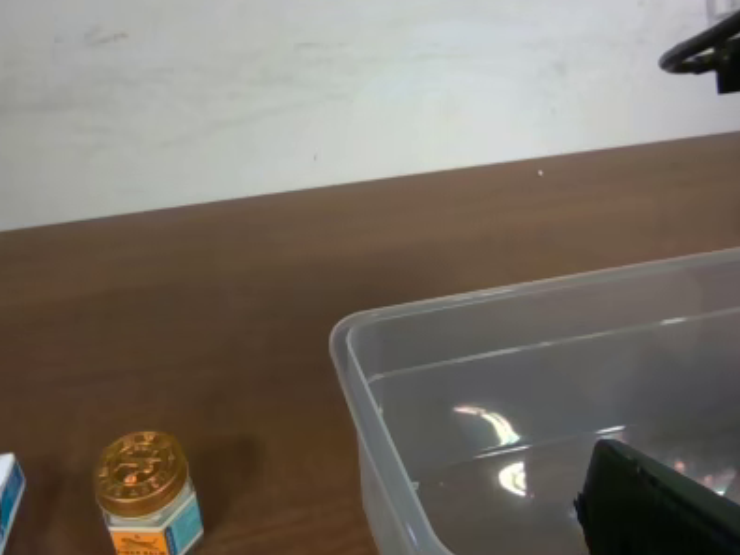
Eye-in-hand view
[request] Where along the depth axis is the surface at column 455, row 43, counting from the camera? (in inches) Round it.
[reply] 24
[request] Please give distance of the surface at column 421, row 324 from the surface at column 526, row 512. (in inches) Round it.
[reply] 4
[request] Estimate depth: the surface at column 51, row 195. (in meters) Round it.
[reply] 0.56
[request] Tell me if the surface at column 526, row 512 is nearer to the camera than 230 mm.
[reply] Nope
